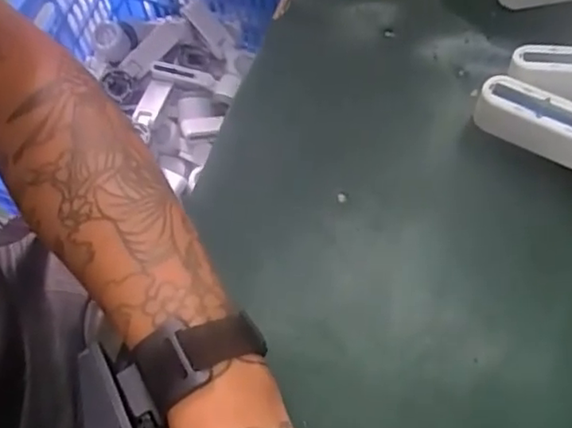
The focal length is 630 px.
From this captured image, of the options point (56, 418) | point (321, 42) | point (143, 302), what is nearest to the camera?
point (143, 302)

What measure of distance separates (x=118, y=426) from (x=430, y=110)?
279 millimetres

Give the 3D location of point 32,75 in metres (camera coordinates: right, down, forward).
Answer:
(-0.138, -0.075, 0.337)

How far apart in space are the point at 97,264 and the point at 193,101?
26.40 inches

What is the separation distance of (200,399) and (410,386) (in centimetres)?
14.0

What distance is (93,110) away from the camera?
0.348 metres

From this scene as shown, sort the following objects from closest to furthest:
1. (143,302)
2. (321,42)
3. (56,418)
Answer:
(143,302), (321,42), (56,418)

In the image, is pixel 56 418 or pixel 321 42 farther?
pixel 56 418

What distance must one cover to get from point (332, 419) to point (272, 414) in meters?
0.075

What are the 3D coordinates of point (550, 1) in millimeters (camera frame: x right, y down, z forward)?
(180, -146, 428)

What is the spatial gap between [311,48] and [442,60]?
3.57 inches

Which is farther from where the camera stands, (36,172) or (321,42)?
(321,42)

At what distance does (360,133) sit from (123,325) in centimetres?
21.5

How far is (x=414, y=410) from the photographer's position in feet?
1.202

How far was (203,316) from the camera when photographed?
0.309m

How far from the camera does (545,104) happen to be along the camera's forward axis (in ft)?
1.254

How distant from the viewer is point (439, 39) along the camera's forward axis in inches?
17.07

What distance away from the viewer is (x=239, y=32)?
1000 millimetres

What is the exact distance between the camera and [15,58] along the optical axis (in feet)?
1.087

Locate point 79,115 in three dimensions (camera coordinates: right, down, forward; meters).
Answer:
(-0.114, -0.054, 0.342)

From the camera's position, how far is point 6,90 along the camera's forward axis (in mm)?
332

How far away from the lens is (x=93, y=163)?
1.085 feet
